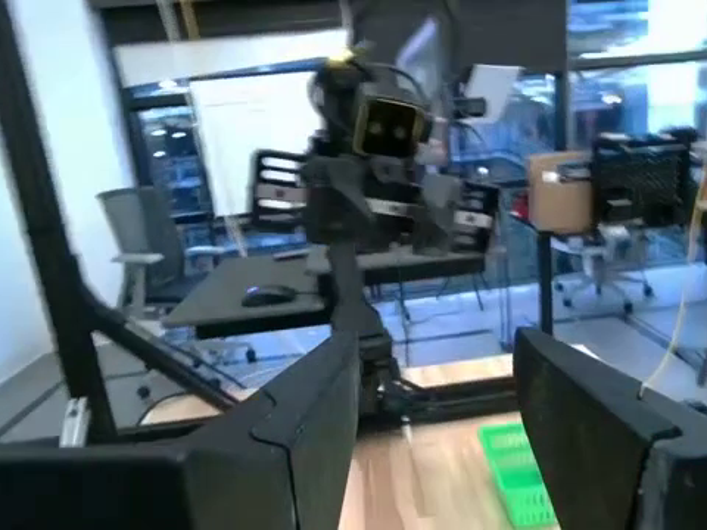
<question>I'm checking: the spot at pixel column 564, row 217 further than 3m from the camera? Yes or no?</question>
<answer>No.</answer>
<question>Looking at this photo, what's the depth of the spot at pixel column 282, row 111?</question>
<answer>3.17m.</answer>
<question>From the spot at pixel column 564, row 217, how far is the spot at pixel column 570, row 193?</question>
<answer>0.12m.</answer>
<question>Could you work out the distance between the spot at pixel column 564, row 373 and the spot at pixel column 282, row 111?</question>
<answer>3.29m.</answer>
